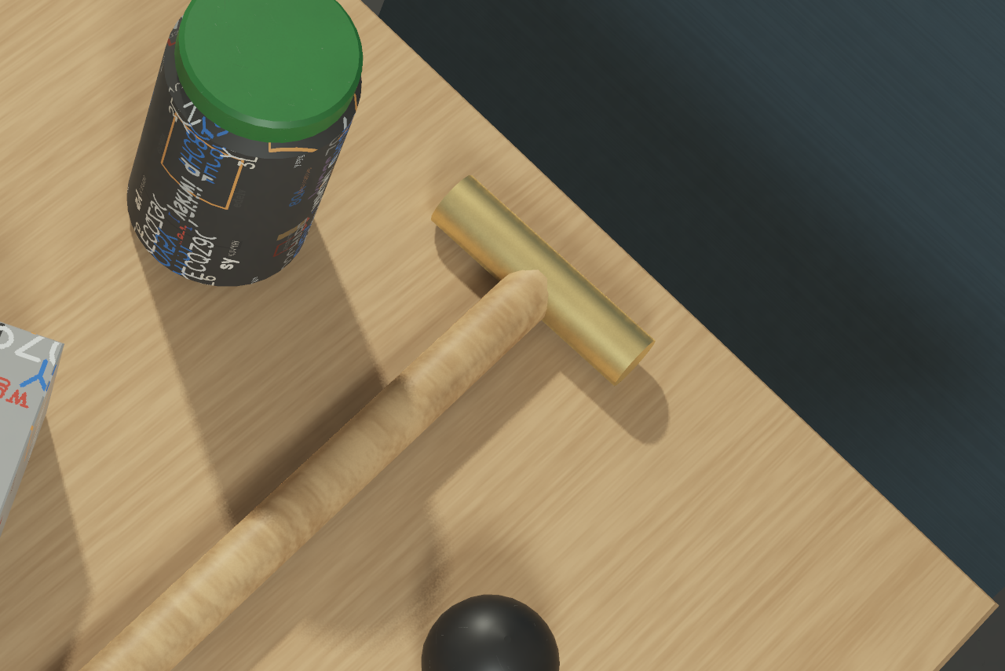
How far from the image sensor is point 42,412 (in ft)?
3.784

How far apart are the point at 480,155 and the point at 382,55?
0.215 ft

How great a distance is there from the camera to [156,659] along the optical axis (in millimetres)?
1135

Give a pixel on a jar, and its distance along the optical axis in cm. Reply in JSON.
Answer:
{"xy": [243, 135], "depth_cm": 113.6}

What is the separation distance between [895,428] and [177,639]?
26.82 inches

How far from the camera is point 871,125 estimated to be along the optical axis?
156.2cm

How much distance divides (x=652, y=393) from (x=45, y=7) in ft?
1.051

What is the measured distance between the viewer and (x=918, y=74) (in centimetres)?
151.0

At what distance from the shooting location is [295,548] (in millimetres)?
1179

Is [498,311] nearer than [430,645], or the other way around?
[430,645]

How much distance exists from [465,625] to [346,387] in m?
0.140

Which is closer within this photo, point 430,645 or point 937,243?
point 430,645

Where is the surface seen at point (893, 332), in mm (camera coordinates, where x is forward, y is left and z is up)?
(1659, -225, 2)

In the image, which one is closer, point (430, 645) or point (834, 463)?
point (430, 645)

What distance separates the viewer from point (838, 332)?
169.6 cm

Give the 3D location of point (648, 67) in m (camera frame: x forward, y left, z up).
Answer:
(1.668, -0.085, 0.155)

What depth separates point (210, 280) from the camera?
123.3 centimetres

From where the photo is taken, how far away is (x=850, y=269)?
165.1 cm
